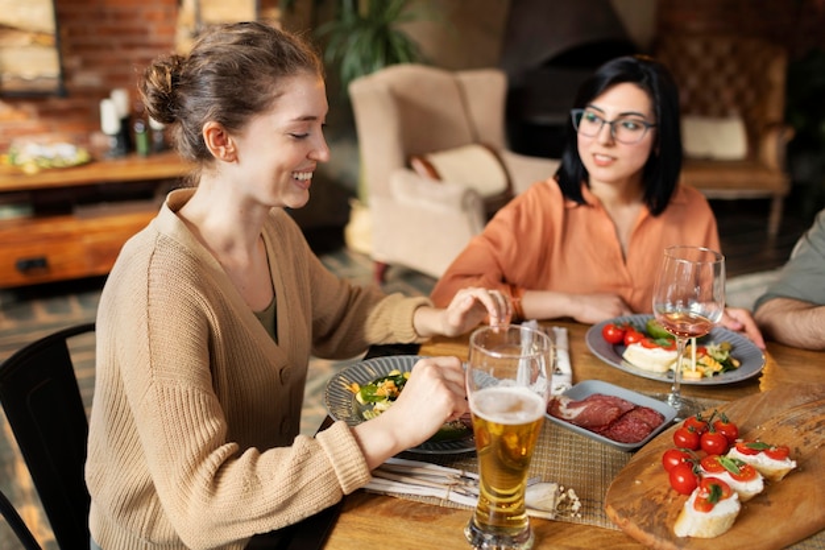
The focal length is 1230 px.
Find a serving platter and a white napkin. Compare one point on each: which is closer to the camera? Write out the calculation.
Serving platter: at (714, 336), depth ≈ 181.4 cm
White napkin: at (454, 484), depth ≈ 141.1 cm
Compare the depths: 141.1 < 181.4
Closer: white napkin
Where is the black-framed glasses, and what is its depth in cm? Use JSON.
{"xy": [617, 125], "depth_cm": 207.1}
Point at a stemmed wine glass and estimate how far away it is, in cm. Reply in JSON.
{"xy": [688, 305], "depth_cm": 158.2}
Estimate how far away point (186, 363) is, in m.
1.435
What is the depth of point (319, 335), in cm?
188.0
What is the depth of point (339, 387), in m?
1.599
